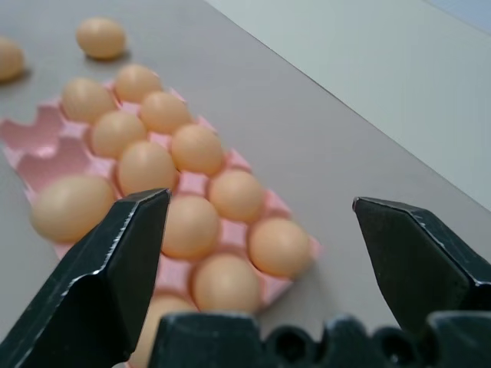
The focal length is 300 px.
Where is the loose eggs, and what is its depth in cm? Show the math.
Location: (102, 37)
Endpoints: (76, 39), (126, 39)
Size in the image = 126 - 76 = 50 px
Real size ~ 5.2 cm
Depth = focal length * real size / size in the image = 300 * 5.2 / 50 = 31.2 cm
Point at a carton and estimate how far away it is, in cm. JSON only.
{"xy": [23, 134], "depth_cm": 24.4}
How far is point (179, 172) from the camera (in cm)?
22.9
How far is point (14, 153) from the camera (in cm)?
21.2
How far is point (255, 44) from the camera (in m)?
0.408
